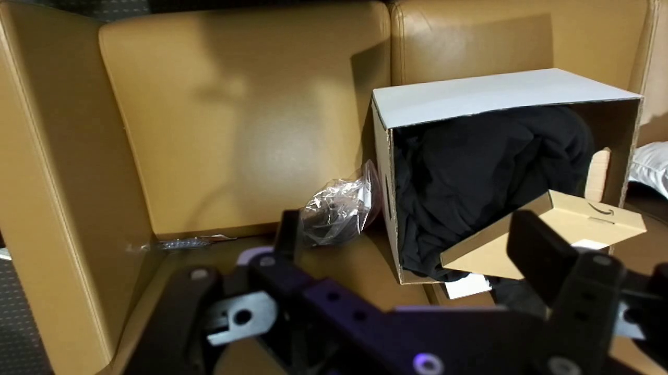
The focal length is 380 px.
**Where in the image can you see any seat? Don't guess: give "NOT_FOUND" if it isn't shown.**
(365, 276)

